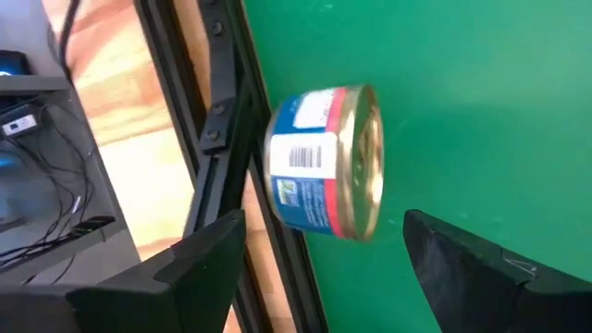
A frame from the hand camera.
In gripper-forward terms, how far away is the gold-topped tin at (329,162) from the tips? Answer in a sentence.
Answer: For the fingertips to be even with the gold-topped tin at (329,162), the arm must advance 3.1 centimetres.
